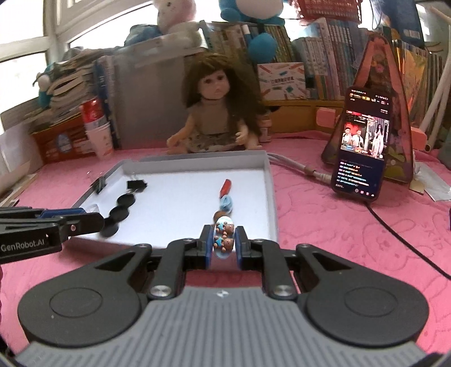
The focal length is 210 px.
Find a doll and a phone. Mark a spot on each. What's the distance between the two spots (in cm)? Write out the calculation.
Doll: pixel (223, 105), depth: about 44.3 cm
Phone: pixel (357, 176), depth: about 26.2 cm
Offset across the image: about 25.3 cm
Depth offset = 44.3 - 26.2 = 18.1 cm
Distance = sqrt(offset across the image^2 + depth offset^2) = sqrt(25.3^2 + 18.1^2) = 31.1 cm
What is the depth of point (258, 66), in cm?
46.2
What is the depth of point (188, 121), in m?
0.489
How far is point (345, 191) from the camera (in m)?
0.273
